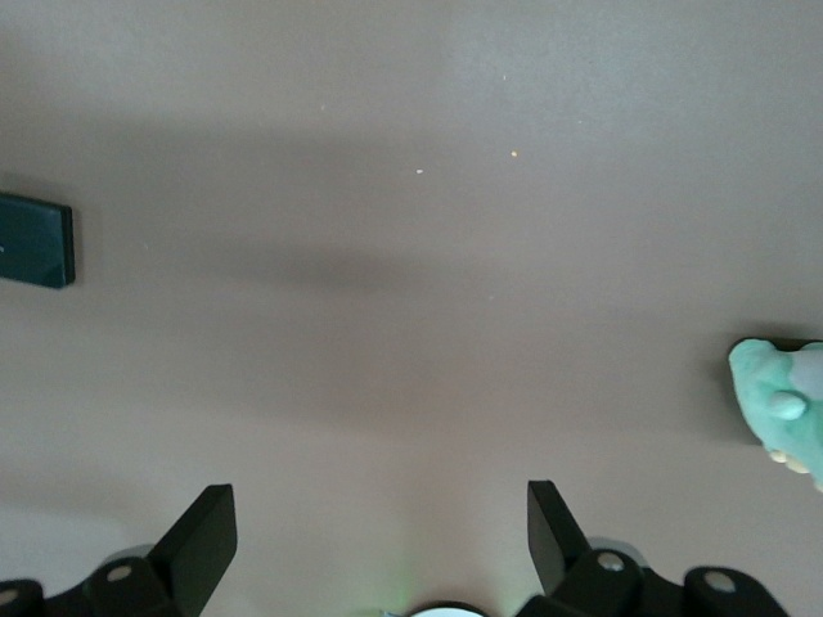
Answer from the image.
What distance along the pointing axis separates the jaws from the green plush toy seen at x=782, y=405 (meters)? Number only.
0.238
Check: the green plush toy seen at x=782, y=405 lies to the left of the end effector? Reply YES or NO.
NO
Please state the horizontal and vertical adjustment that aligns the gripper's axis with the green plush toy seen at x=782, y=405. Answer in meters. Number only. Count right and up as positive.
(0.318, -0.047)
